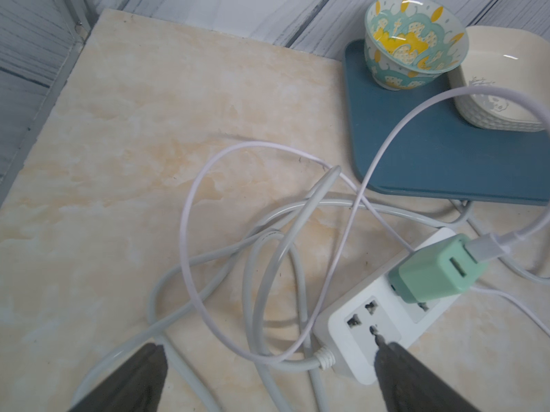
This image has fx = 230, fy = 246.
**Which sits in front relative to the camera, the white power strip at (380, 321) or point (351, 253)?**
white power strip at (380, 321)

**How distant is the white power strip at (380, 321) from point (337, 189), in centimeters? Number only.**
12.2

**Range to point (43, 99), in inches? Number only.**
10.3

